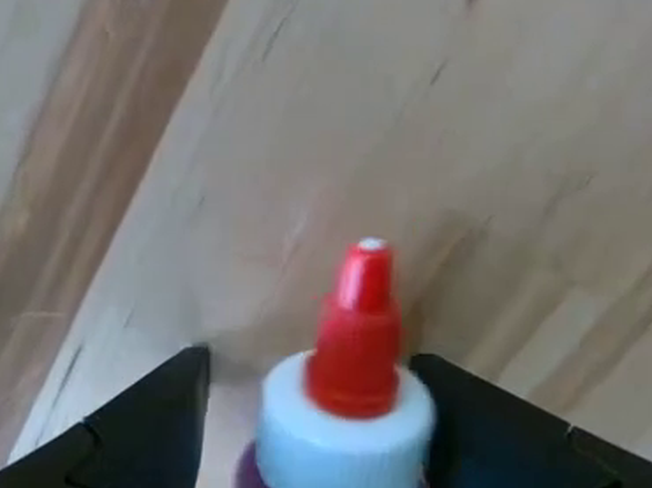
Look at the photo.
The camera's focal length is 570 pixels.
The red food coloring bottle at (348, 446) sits 2.8 cm from the gripper's fingertips.
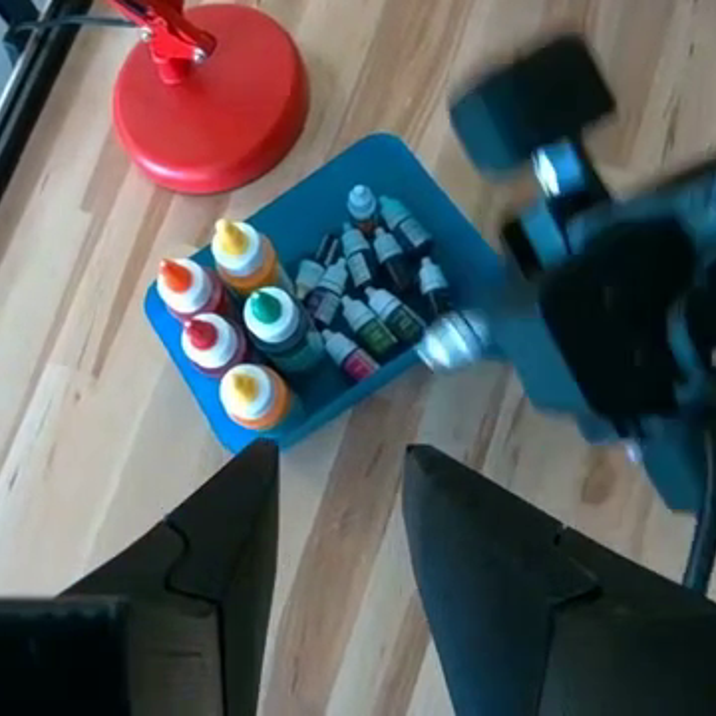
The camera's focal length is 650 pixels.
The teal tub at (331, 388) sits 30.8 cm from the gripper's fingertips.
